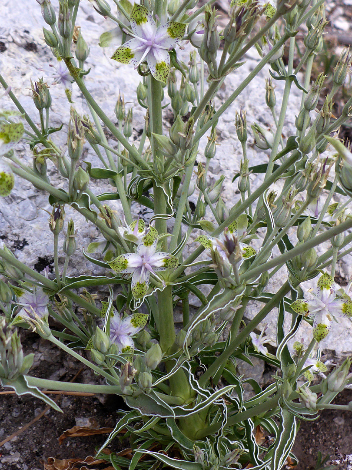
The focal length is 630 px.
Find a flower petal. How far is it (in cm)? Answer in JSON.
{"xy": [159, 64], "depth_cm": 26.4}
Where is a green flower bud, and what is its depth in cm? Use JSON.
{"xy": [75, 135], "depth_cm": 24.7}
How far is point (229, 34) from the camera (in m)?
0.233
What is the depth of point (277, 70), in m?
0.317
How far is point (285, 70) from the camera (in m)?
0.315
